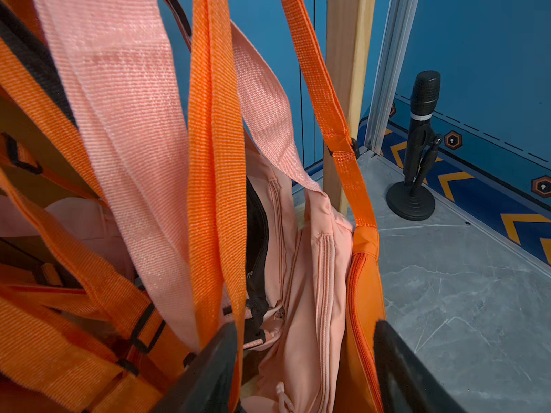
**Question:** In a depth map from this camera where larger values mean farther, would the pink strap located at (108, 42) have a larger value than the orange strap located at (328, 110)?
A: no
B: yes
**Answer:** A

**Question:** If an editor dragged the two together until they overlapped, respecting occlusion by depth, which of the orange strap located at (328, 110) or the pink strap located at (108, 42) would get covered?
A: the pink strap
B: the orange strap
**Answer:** B

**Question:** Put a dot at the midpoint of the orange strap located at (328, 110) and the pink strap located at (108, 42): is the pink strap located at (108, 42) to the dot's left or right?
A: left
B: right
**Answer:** A

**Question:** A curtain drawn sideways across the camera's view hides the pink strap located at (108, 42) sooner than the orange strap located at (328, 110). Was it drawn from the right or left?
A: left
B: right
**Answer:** A

